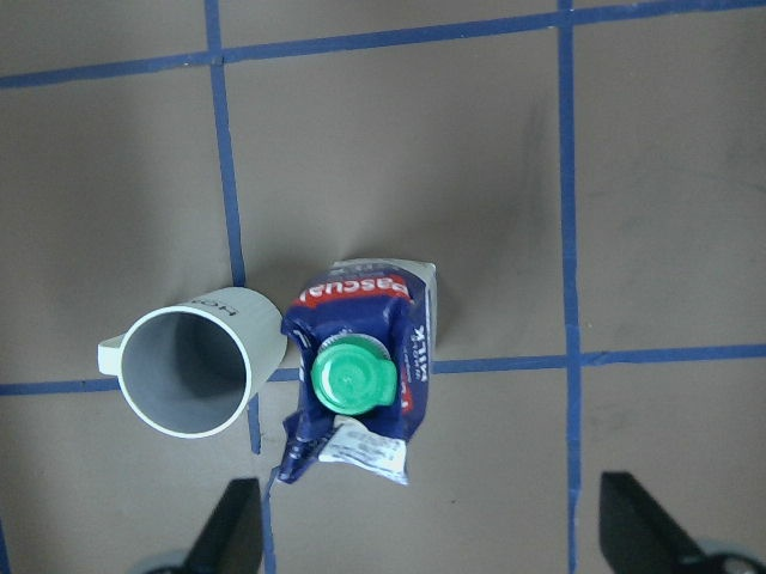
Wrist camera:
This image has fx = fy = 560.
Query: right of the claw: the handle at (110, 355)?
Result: no
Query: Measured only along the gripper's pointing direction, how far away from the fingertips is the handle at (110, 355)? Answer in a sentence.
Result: The handle at (110, 355) lies ahead of the gripper tips, along the gripper axis, by 18.8 centimetres.
